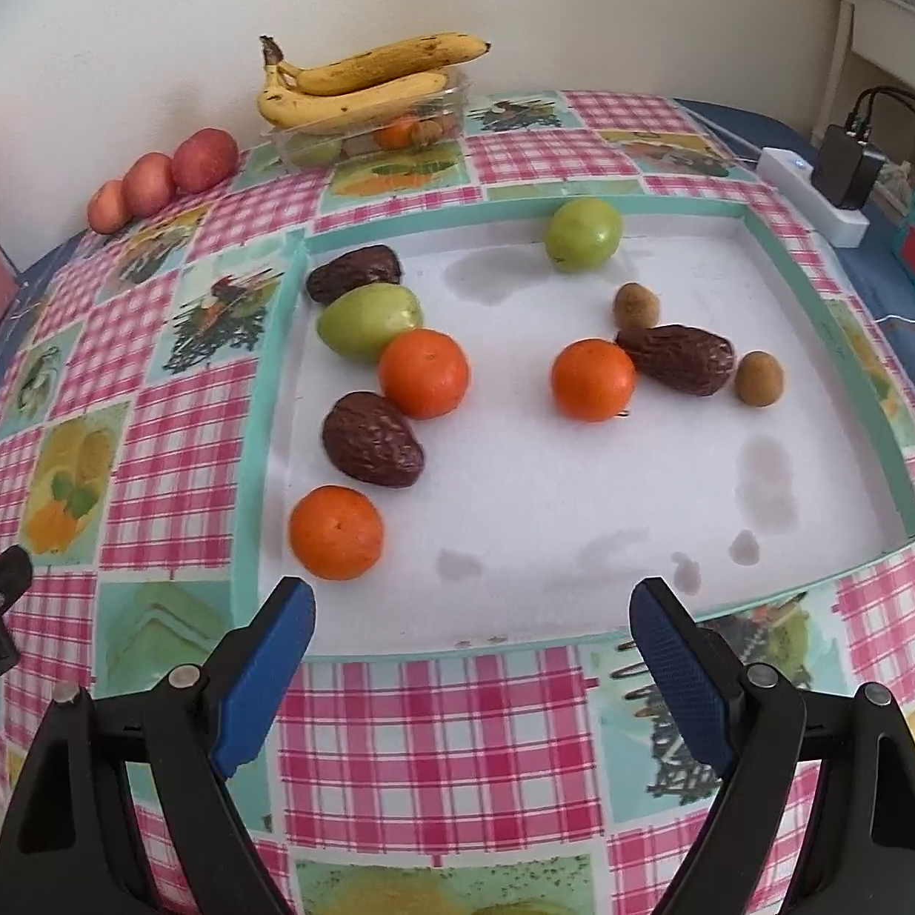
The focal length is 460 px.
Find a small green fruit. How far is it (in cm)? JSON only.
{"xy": [366, 318], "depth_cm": 19.6}
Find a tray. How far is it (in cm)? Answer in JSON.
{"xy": [530, 525], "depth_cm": 17.9}
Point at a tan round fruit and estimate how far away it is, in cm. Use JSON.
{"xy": [761, 375], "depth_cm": 17.6}
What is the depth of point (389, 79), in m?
0.308
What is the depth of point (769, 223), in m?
0.252
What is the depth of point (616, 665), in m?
0.152
